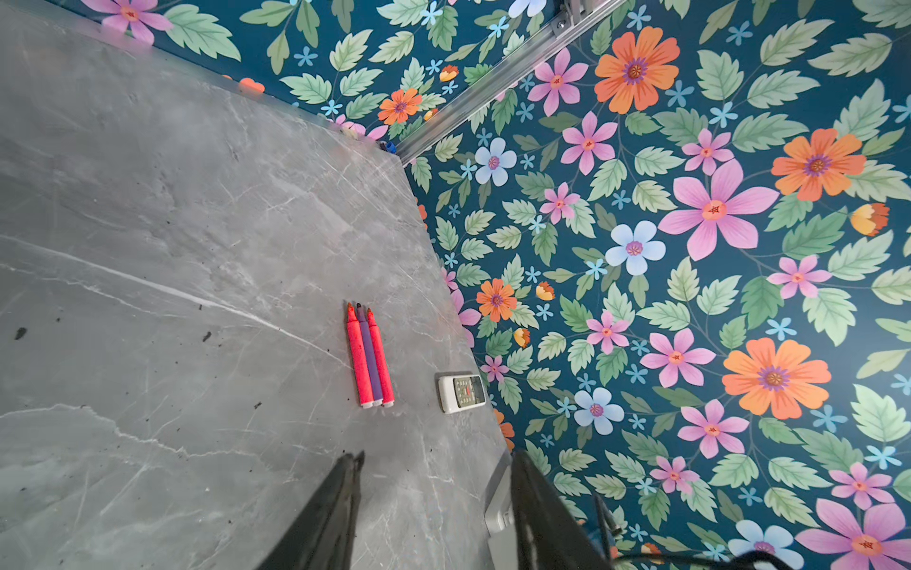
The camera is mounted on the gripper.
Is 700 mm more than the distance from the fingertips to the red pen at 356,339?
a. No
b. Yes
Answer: b
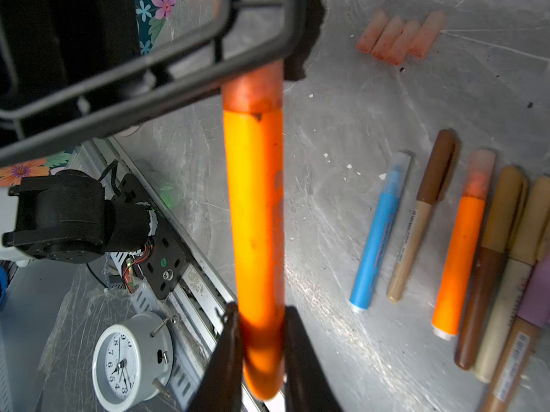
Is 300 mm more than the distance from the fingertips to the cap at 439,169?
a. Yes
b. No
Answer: a
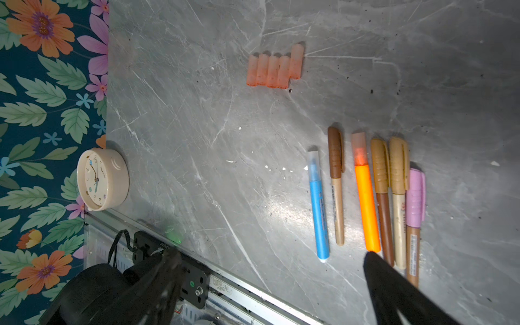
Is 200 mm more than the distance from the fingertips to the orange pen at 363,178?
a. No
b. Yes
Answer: b
